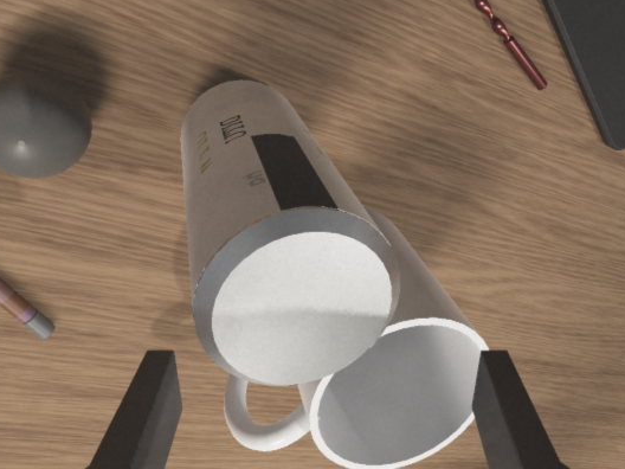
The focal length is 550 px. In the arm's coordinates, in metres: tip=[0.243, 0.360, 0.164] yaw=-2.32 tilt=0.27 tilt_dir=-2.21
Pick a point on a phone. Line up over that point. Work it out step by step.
Phone: at (618, 7)
Spot straight below the gripper: (262, 196)
Offset right in the image ≈ 0.178 m
Offset up in the image ≈ 0.088 m
Image right, in the arm's axes = (cos(yaw), sin(yaw)) = (cos(-2.32), sin(-2.32)) = (-0.681, -0.732)
Image up, in the arm's axes = (-sin(yaw), cos(yaw)) = (0.732, -0.681)
Move = offset right × image right + offset up × image up = 0.178 × (-0.681, -0.732) + 0.088 × (0.732, -0.681) = (-0.057, -0.190) m
Target = tip + move = (0.243, 0.360) + (-0.057, -0.190) = (0.186, 0.170) m
Length of the move = √((-0.057)² + (-0.190)²) = 0.198 m
Lined up before moving (within 0.02 m)? 0.198 ≥ 0.02, so no
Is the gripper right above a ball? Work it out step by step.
Ball: at (30, 124)
Spot straight below the gripper: (262, 196)
Offset right in the image ≈ -0.083 m
Offset up in the image ≈ 0.055 m
Image right, in the arm's axes = (cos(yaw), sin(yaw)) = (cos(-2.32), sin(-2.32)) = (-0.681, -0.732)
Image up, in the arm's axes = (-sin(yaw), cos(yaw)) = (0.732, -0.681)
Move = offset right × image right + offset up × image up = -0.083 × (-0.681, -0.732) + 0.055 × (0.732, -0.681) = (0.097, 0.023) m
Target = tip + move = (0.243, 0.360) + (0.097, 0.023) = (0.340, 0.383) m
Length of the move = √(0.097² + 0.023²) = 0.100 m
Lined up (within 0.02 m)? 0.100 ≥ 0.02, so no
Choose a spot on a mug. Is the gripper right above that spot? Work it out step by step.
Mug: at (385, 384)
Spot straight below the gripper: (262, 196)
Offset right in the image ≈ 0.049 m
Offset up in the image ≈ -0.082 m
Image right, in the arm's axes = (cos(yaw), sin(yaw)) = (cos(-2.32), sin(-2.32)) = (-0.681, -0.732)
Image up, in the arm's axes = (-sin(yaw), cos(yaw)) = (0.732, -0.681)
Move = offset right × image right + offset up × image up = 0.049 × (-0.681, -0.732) + (-0.082) × (0.732, -0.681) = (-0.093, 0.020) m
Target = tip + move = (0.243, 0.360) + (-0.093, 0.020) = (0.150, 0.380) m
Length of the move = √((-0.093)² + 0.020²) = 0.095 m
Lined up (within 0.02 m)? 0.095 ≥ 0.02, so no
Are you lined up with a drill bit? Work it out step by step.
Drill bit: at (502, 31)
Spot straight below the gripper: (262, 196)
Offset right in the image ≈ 0.117 m
Offset up in the image ≈ 0.076 m
Image right, in the arm's axes = (cos(yaw), sin(yaw)) = (cos(-2.32), sin(-2.32)) = (-0.681, -0.732)
Image up, in the arm's axes = (-sin(yaw), cos(yaw)) = (0.732, -0.681)
Move = offset right × image right + offset up × image up = 0.117 × (-0.681, -0.732) + 0.076 × (0.732, -0.681) = (-0.024, -0.137) m
Target = tip + move = (0.243, 0.360) + (-0.024, -0.137) = (0.219, 0.223) m
Length of the move = √((-0.024)² + (-0.137)²) = 0.139 m
Lined up (within 0.02 m)? 0.139 ≥ 0.02, so no
